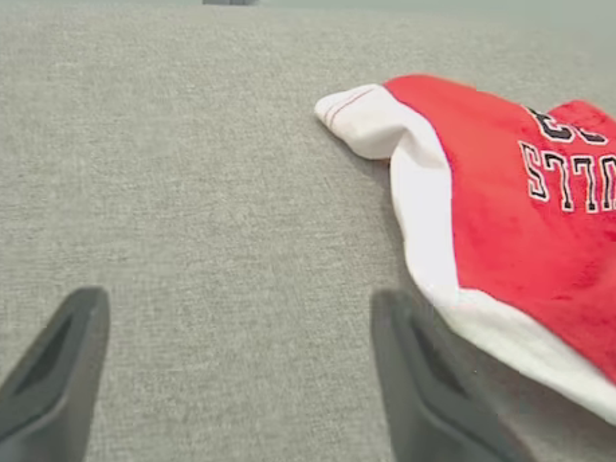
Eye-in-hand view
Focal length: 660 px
Between the point at (x=192, y=302) and the point at (x=105, y=12), what's closest to the camera?
=> The point at (x=192, y=302)
Using depth, how far is the point at (x=458, y=50) from the point at (x=340, y=292) in centimetres?
=> 25.0 cm
Find the real distance, not the image one, between the point at (x=161, y=418) and the point at (x=105, y=12). (in centimetres)
=> 30.1 cm
What's the distance to the point at (x=340, y=292) from the camera position in centimetres?
=> 24.4 cm
Depth to the point at (x=579, y=96), please. (in centimetres)
=> 40.4 cm
At what distance from the camera does the point at (x=161, y=418) appear in centimetres?
=> 19.3 cm
The point at (x=196, y=82) or the point at (x=458, y=50), farther from camera?
=> The point at (x=458, y=50)
What's the distance between the point at (x=196, y=82) and the point at (x=192, y=302) in centimetres?
=> 15.6 cm
